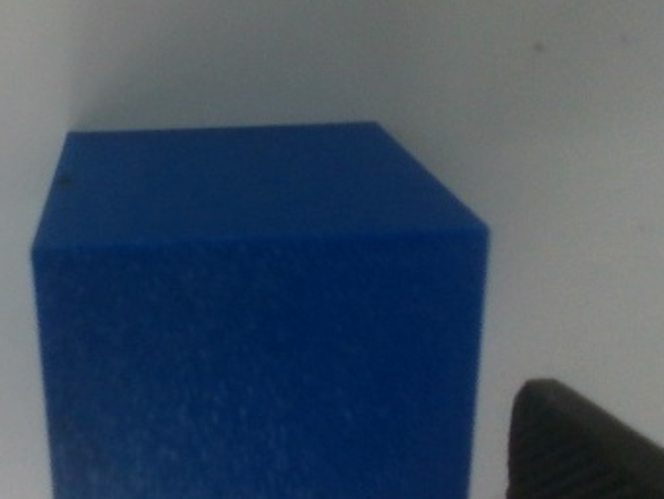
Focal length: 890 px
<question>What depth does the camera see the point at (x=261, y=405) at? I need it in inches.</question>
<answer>That's 4.6 in.</answer>
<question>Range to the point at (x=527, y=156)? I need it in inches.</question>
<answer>Its depth is about 6.4 in.</answer>
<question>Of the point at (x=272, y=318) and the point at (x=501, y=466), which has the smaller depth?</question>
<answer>The point at (x=272, y=318) is nearer the lens.</answer>
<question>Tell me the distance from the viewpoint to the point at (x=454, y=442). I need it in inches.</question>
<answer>That's 5.0 in.</answer>
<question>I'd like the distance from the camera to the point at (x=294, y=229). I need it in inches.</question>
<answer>Close to 4.5 in.</answer>
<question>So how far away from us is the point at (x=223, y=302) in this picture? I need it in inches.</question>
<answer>The camera is 4.4 in from the point at (x=223, y=302).</answer>
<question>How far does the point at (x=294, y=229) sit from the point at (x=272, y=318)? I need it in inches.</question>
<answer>Roughly 0.5 in.</answer>
